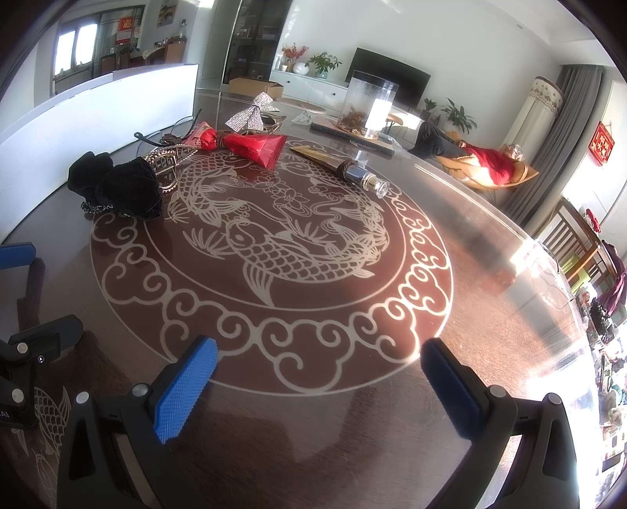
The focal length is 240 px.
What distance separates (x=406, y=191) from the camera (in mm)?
304

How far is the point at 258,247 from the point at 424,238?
0.561 feet

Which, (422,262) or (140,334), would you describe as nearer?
(140,334)

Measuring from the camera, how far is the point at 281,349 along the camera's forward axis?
12.5cm

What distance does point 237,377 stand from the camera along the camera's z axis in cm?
10.8

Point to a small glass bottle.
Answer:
(362,178)

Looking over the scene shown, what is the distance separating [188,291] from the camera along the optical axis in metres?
0.13

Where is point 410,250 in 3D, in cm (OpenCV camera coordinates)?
(8.8, -1.8, 21.5)

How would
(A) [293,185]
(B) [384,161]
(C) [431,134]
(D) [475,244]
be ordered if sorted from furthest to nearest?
(C) [431,134]
(B) [384,161]
(D) [475,244]
(A) [293,185]

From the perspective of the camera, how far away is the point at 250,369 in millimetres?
113

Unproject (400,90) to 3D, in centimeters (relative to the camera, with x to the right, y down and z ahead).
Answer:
(91.2, -197.5, 200.2)

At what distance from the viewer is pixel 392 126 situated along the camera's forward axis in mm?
2176

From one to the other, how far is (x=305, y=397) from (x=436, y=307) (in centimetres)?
12.6

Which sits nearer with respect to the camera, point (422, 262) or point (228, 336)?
point (228, 336)

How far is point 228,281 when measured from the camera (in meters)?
0.14

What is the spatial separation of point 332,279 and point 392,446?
4.55 inches

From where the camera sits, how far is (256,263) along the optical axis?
6.19 inches

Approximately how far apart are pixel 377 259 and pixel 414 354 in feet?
0.27
